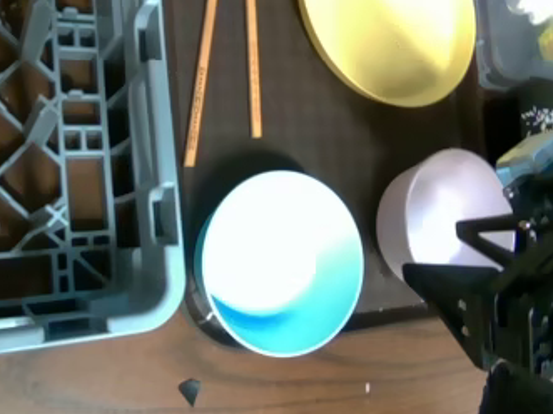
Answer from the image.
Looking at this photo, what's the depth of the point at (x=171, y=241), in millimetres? 266 millimetres
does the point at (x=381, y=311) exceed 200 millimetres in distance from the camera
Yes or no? yes
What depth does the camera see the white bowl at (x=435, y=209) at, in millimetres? 448 millimetres
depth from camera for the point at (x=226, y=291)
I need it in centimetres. 37.9 centimetres
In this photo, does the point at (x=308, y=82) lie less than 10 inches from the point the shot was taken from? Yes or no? no
